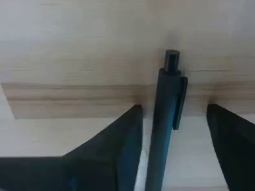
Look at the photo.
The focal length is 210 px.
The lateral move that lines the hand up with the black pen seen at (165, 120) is 6mm to the left.
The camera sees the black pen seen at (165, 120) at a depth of 95mm.
